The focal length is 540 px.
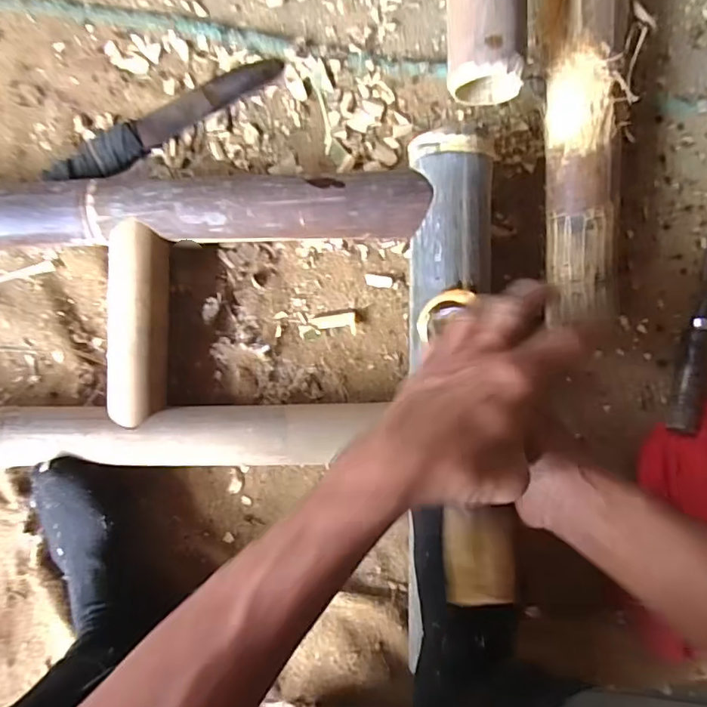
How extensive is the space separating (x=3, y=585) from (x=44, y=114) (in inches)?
19.08

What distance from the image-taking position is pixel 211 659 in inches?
9.65

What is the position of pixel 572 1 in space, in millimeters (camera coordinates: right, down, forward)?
(191, -311, 486)

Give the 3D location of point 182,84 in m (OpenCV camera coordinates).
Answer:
(-0.173, -0.271, 0.521)

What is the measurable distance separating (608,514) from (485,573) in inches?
3.37

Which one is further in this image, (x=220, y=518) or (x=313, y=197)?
(x=220, y=518)

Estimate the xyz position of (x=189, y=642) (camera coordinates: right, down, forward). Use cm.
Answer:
(-7.8, 13.7, 25.1)

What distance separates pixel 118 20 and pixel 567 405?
0.594 meters

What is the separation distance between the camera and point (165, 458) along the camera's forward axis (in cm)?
46.5

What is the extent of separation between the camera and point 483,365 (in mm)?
327

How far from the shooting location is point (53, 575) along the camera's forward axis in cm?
51.5

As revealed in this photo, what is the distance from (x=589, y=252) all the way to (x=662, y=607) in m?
0.287

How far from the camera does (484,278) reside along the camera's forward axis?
1.599 ft

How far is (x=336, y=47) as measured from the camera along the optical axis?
0.531 metres

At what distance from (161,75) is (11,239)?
21.9cm

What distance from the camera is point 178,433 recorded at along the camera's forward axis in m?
0.475

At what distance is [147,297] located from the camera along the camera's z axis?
1.570 ft

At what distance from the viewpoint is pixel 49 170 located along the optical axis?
49.9 centimetres

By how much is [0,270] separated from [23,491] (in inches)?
8.99

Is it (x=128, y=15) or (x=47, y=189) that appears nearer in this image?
(x=47, y=189)

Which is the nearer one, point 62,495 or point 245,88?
point 62,495
